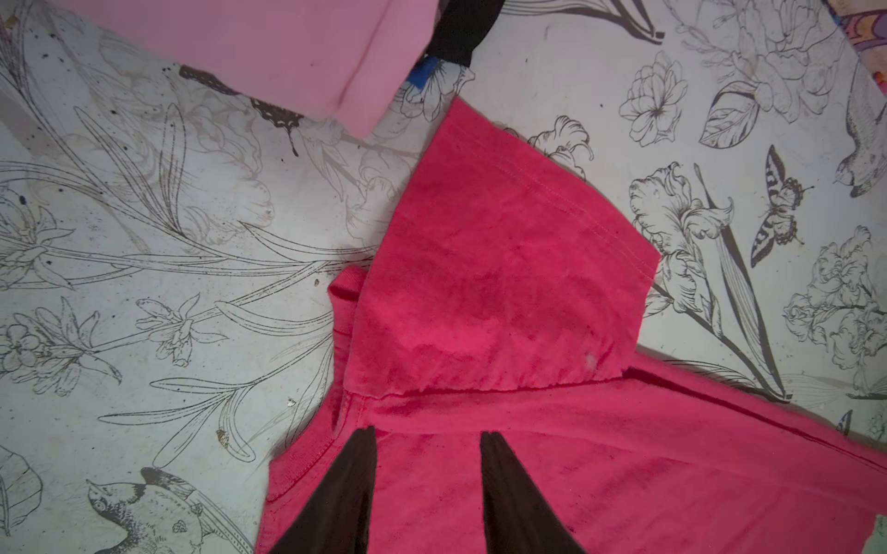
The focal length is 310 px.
What's the image-vertical offset of the dark garment at pixel (463, 27) from the gripper's line in the wrist camera? Measure in inches.
4.8 inches up

I need the approach-axis distance from the fingertips to the dark garment at pixel (463, 27). Measure in inches.
5.7 inches

Is the crimson cloth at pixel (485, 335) still farther away than 2 inches along the line the tool tip is pointing? Write 1 for yes and 0 for no.
1

Does reaching the crimson cloth mean moving the hand left or right?
right

